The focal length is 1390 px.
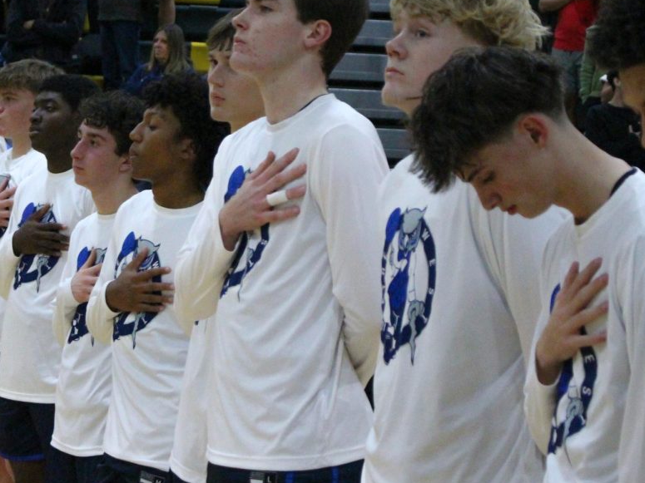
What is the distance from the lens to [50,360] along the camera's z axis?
474 cm

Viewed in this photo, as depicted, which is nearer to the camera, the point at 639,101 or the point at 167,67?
the point at 639,101

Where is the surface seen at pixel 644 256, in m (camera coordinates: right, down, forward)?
(0.50, 0.02, 2.14)

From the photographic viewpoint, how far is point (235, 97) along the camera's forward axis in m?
3.66

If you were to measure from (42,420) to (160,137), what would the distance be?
129 cm

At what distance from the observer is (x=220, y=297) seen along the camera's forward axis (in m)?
3.23

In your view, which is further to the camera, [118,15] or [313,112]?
[118,15]

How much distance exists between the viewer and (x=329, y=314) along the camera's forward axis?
10.1 ft

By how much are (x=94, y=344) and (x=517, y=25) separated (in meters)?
1.97

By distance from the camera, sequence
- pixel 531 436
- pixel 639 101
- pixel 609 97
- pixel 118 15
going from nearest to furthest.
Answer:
pixel 639 101 < pixel 531 436 < pixel 609 97 < pixel 118 15

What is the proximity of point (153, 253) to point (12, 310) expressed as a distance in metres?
1.11

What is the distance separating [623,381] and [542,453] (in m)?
0.45

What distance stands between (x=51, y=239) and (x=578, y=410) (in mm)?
2823

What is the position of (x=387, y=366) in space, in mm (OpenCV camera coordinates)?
(127, 244, 2719)

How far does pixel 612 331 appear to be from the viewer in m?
2.17

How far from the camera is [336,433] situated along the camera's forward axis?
306 centimetres

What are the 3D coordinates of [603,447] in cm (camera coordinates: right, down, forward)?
(45, 33, 221)

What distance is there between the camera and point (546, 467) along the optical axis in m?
2.44

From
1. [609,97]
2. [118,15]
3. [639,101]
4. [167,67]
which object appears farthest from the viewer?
[118,15]

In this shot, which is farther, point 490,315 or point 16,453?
point 16,453

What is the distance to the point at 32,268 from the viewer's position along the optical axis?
189 inches

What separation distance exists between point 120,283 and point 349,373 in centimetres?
95

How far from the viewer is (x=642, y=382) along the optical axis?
2104mm
